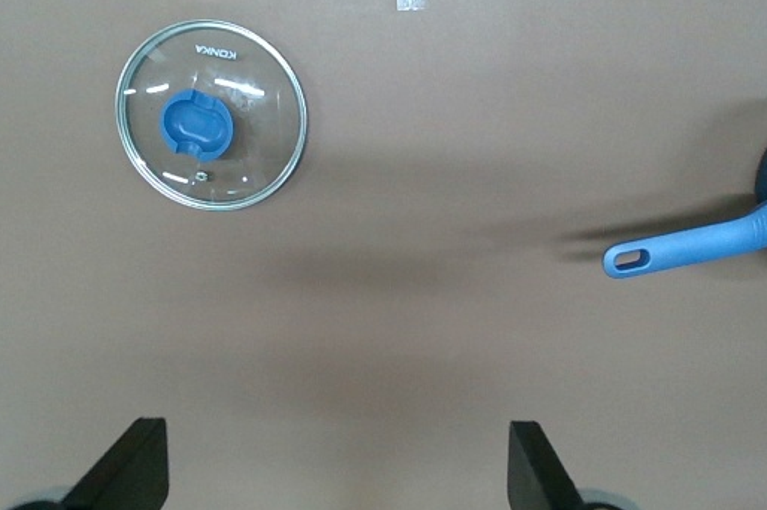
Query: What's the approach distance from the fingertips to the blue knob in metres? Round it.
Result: about 0.34 m
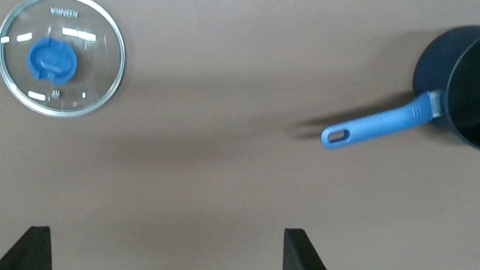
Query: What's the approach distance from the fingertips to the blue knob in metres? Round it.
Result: about 0.35 m
